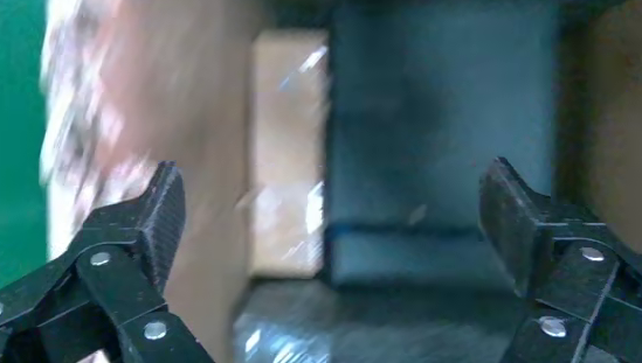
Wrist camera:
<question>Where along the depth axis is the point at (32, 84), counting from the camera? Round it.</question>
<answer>38 cm</answer>
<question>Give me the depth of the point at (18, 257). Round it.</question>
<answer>41 cm</answer>
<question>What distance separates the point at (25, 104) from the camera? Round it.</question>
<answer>39 cm</answer>
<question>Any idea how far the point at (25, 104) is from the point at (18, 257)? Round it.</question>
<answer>13 cm</answer>
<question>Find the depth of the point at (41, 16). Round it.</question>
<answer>37 cm</answer>
